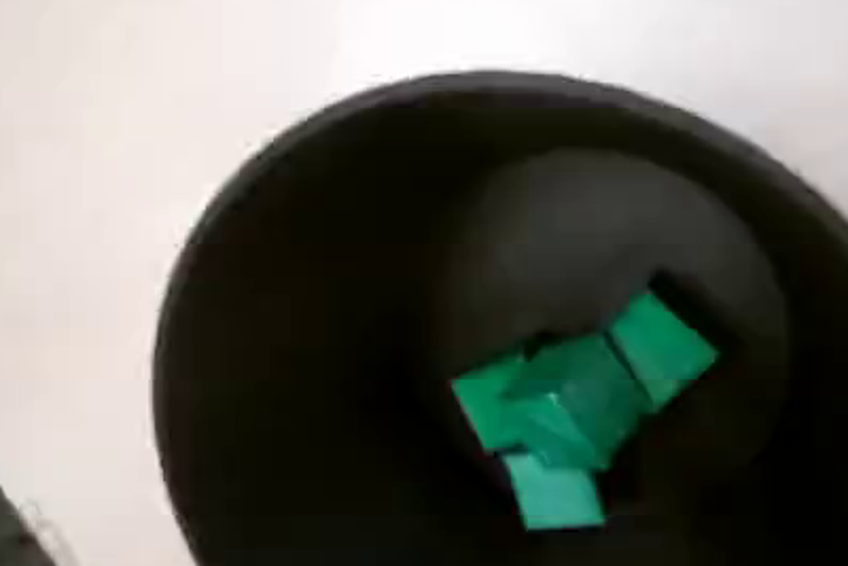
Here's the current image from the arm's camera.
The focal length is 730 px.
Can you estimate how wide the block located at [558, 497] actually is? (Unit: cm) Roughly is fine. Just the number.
2
